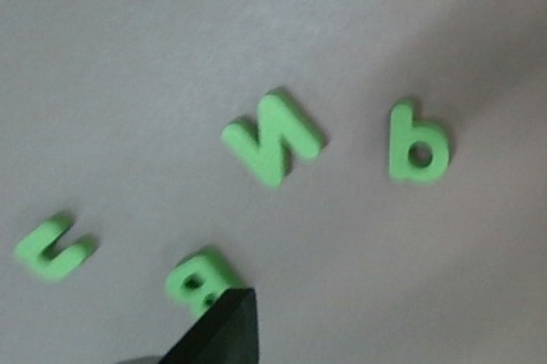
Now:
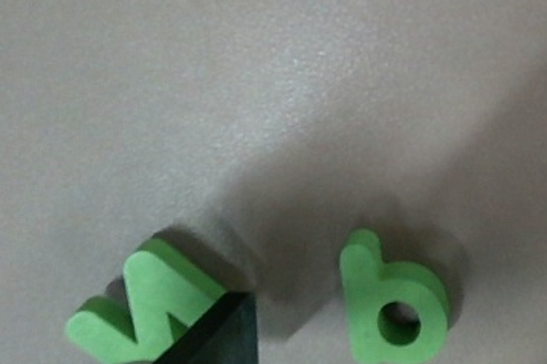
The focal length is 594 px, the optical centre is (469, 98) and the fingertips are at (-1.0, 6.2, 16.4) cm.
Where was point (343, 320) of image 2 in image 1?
[383, 153]
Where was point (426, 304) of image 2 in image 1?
[438, 144]
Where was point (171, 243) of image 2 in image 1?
[283, 95]
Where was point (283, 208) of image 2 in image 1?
[356, 83]
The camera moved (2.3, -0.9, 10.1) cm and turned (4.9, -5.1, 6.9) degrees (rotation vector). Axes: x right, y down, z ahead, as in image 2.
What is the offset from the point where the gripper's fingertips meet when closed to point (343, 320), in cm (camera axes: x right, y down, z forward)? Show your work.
In image 1: (383, 153)
Lens distortion: small
Without the rotation = (383, 153) rotated by (-4.9, 5.1, -6.9) degrees = (446, 211)
Shift in y = 211 - 320 = -109 px
Pixels from centre = 211 - 98 = 113 px
Depth = (focal length × move down - pixels from centre × move ahead) / shift = (594 × (-0.9) - 113 × 10.1) / (-109) = (-534.6 - 1141.3) / (-109) = -1675.9 / (-109) = 15.4 cm
Right of the camera = (x - centre x) × depth / focal length = (343 - 469) × 15.4 / 594 = -3.3 cm
Down from the camera = (y - centre y) × depth / focal length = (320 - 98) × 15.4 / 594 = 5.8 cm
Offset = (right, down, depth) - fingertips = (-3.3, 5.8, 15.4) - (-1.0, 6.2, 16.4) = (-2.3, -0.4, -1.0) cm
Between the fingers? maybe
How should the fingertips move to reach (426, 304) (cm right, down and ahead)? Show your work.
In image 1: (438, 144)
Lens distortion: small
Without the rotation = (438, 144) rotated by (-4.9, 5.1, -6.9) degrees = (500, 196)
Shift in y = 196 - 304 = -108 px
Pixels from centre = 196 - 98 = 98 px
Depth = (focal length × move down - pixels from centre × move ahead) / shift = (594 × (-0.9) - 98 × 10.1) / (-108) = (-534.6 - 989.8) / (-108) = -1524.4 / (-108) = 14.1 cm
Right of the camera = (x - centre x) × depth / focal length = (426 - 469) × 14.1 / 594 = -1.0 cm
Down from the camera = (y - centre y) × depth / focal length = (304 - 98) × 14.1 / 594 = 4.9 cm
Offset = (right, down, depth) - fingertips = (-1.0, 4.9, 14.1) - (-1.0, 6.2, 16.4) = (0.0, -1.3, -2.3) cm
Between the fingers? maybe
